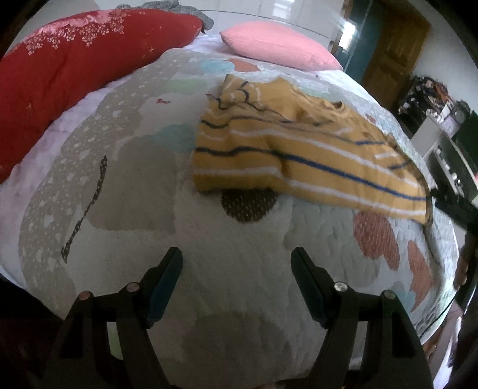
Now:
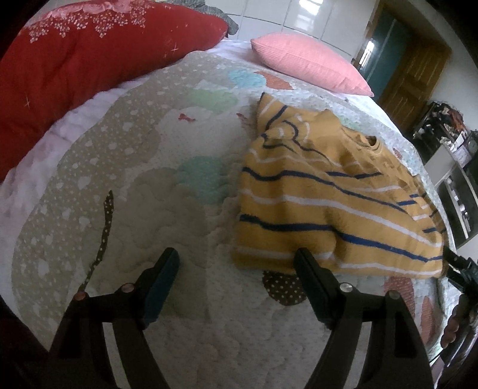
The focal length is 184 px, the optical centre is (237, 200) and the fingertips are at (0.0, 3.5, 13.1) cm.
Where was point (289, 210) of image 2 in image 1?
[234, 139]
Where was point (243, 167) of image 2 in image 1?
[201, 121]
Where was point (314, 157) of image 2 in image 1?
[267, 113]
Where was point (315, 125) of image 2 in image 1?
[265, 89]
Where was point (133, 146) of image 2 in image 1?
[122, 125]
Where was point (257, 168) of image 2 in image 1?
[213, 121]
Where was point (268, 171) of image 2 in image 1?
[221, 122]
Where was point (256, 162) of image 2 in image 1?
[213, 118]
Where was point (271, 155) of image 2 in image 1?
[225, 113]
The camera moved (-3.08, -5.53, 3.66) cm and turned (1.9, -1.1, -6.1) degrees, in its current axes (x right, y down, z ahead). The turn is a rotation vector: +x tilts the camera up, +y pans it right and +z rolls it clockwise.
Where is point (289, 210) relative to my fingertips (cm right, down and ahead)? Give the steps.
Match in image 1: (234, 139)
Lens distortion: small
With the camera's turn undone = (234, 139) rotated by (-1.9, 1.1, 6.1) degrees = (244, 146)
Shift in y = 146 - 210 = -64 px
Pixels from centre = 146 - 200 = -54 px
Depth = (focal length * move down - pixels from centre * move ahead) / shift = (184 * (-5.53) - (-54) * 3.66) / (-64) = (-1017.52 - (-197.64)) / (-64) = -819.88 / (-64) = 12.8 cm
Right of the camera: about 3.8 cm
Down from the camera: about 0.6 cm
Offset = (right, down, depth) - fingertips = (3.8, 0.6, 12.8) - (0.0, 3.5, 13.1) = (3.8, -2.9, -0.3) cm
If I closed now, would that point be between the fingertips? no
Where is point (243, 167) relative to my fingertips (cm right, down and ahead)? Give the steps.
Match in image 1: (201, 121)
Lens distortion: too large to triangulate
Estimated depth: about 14.6 cm
Right of the camera = (x - centre x) * depth / focal length = (243 - 237) * 14.6 / 184 = 0.5 cm
Down from the camera = (y - centre y) * depth / focal length = (167 - 200) * 14.6 / 184 = -2.6 cm
Offset = (right, down, depth) - fingertips = (0.5, -2.6, 14.6) - (0.0, 3.5, 13.1) = (0.5, -6.1, 1.5) cm
If I closed now, would that point be between the fingertips? no
